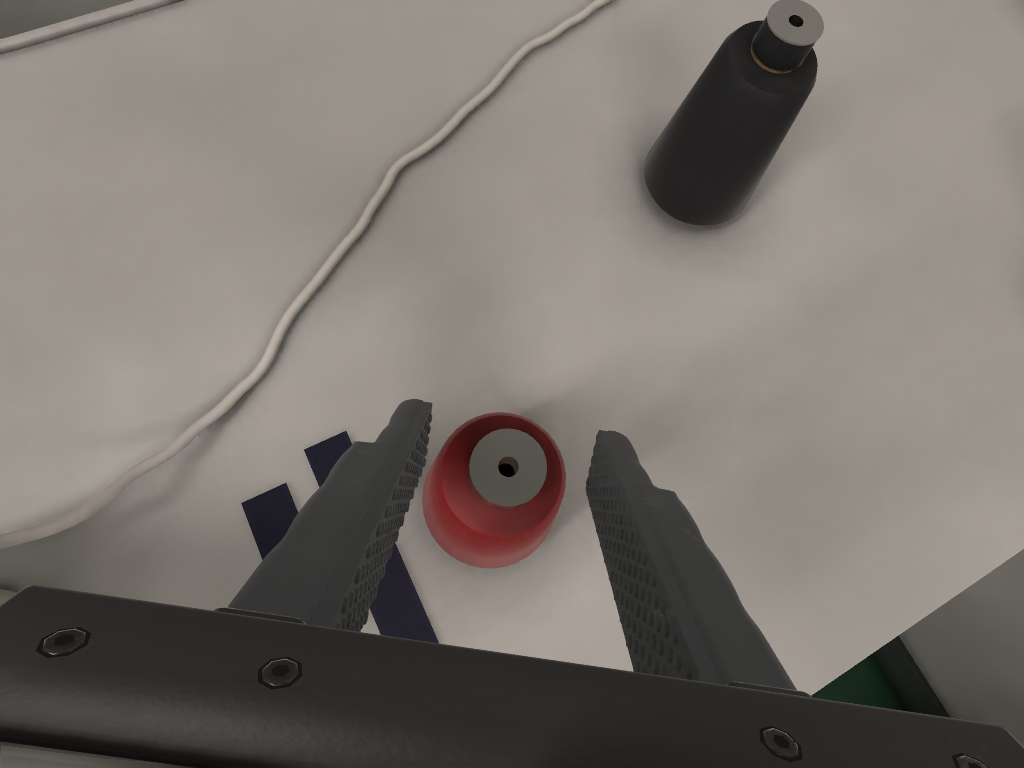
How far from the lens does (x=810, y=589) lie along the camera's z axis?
0.325m

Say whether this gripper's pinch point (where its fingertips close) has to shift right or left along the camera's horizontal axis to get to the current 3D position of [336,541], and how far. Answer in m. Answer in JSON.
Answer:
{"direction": "left", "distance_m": 0.033}

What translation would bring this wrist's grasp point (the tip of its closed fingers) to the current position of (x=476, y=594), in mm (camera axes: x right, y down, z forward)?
(-19, 91, 103)

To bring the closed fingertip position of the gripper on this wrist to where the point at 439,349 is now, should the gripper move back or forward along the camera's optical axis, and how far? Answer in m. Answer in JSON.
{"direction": "forward", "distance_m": 0.140}

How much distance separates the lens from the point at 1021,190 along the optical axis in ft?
1.366

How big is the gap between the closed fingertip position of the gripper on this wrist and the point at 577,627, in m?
0.153

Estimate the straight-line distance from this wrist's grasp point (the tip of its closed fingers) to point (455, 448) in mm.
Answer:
25

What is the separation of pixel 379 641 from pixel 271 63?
0.434m

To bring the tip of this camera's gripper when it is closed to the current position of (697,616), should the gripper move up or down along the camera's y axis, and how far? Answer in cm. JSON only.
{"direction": "down", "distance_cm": 2.0}

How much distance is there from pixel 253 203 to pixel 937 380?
449 mm

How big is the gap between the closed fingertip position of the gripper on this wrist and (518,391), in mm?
138

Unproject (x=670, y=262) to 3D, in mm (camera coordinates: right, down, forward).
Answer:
(103, -79, 376)

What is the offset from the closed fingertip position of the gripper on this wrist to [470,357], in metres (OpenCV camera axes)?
(-0.024, -0.038, 0.140)

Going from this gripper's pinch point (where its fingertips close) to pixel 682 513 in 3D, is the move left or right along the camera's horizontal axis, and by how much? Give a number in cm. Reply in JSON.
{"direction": "right", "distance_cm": 4.4}

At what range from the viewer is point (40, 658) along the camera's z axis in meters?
0.062

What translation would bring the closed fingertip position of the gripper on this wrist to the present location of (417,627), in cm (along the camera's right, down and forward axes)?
(-4.9, 10.5, 9.5)

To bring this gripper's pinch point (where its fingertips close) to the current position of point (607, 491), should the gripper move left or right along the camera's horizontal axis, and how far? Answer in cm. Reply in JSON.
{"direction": "right", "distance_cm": 2.9}

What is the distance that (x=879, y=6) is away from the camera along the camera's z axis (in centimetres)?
45.6

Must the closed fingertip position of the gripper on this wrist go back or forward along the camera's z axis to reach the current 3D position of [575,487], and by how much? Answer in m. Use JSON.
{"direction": "forward", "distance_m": 0.123}

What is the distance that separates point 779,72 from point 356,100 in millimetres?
264
